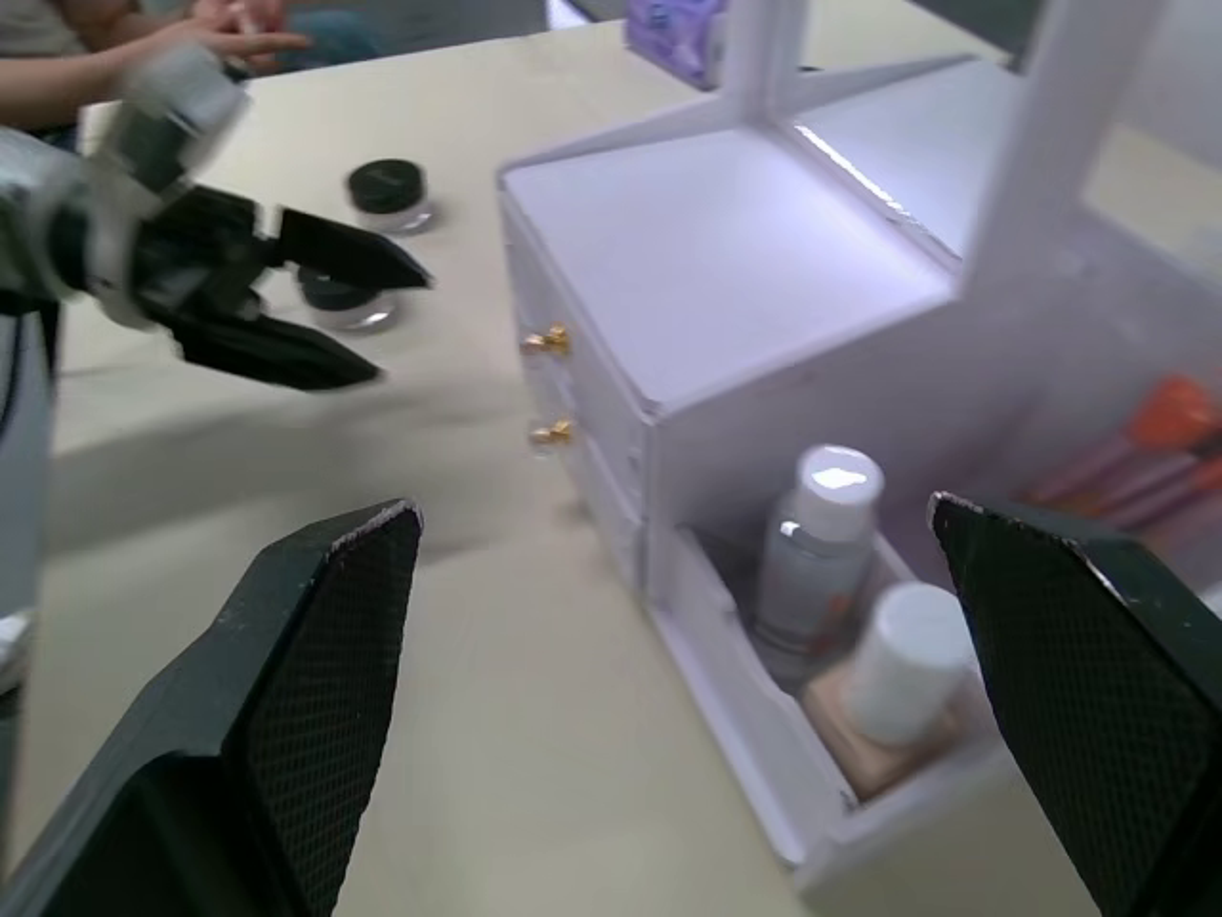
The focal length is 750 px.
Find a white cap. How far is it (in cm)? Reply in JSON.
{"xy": [842, 482], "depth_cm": 21.1}
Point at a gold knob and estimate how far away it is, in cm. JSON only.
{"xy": [554, 342], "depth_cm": 28.3}
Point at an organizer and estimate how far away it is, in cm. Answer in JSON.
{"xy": [860, 258], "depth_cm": 27.0}
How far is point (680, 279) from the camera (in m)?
0.264
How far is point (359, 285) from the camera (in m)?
0.359
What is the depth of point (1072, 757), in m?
0.074
